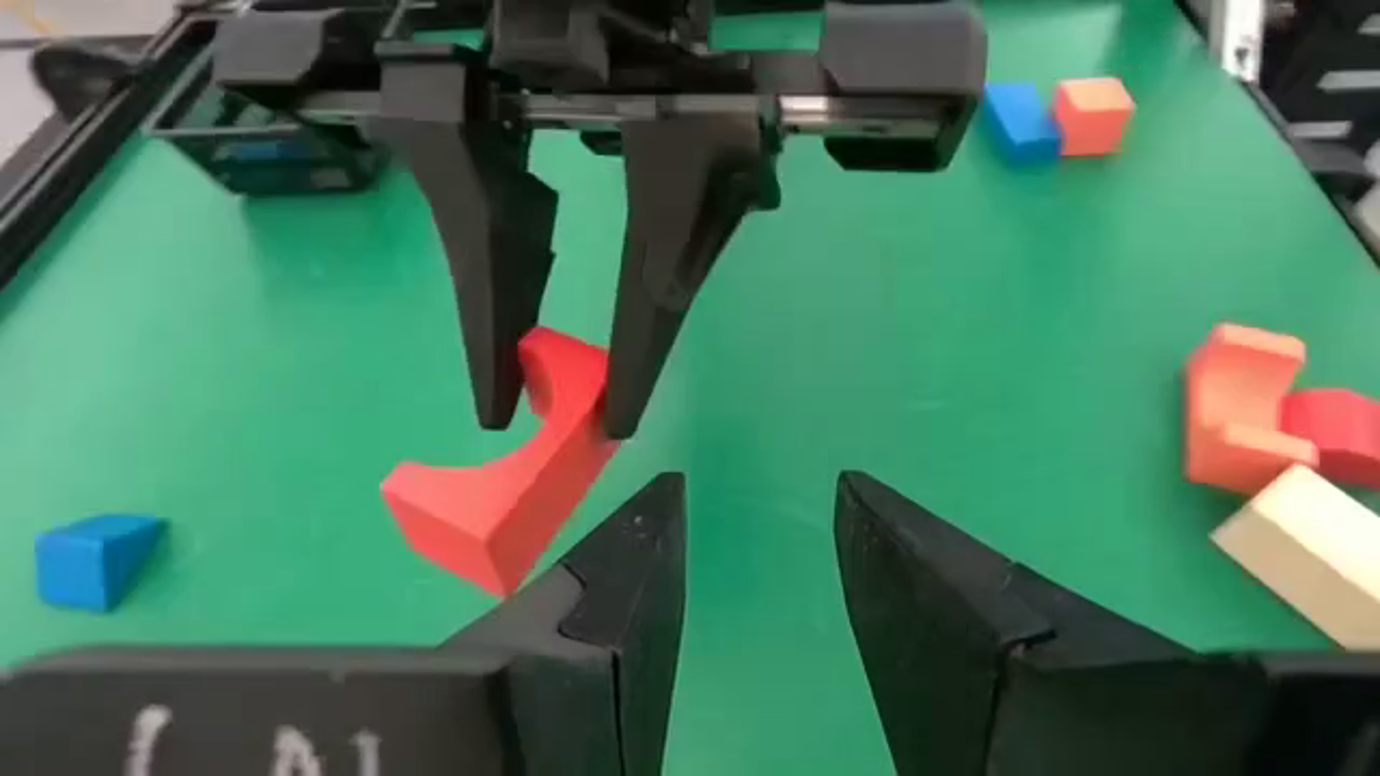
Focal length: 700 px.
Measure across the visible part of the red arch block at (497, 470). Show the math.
True span ~ 6.5 cm
Edges: (431, 561), (588, 345)
Span in the image = sqrt((588 - 431)**2 + (561 - 345)**2) = 267 px
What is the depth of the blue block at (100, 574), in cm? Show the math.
True span ~ 3.8 cm
Edges: (100, 516), (100, 611)
Span in the image = 611 - 516 = 95 px
Distance from the camera = focal length * true span / span in the image = 700 * 3.8 / 95 = 28.0 cm
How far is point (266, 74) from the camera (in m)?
0.163
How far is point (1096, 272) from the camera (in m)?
0.340
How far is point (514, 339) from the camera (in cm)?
18.2
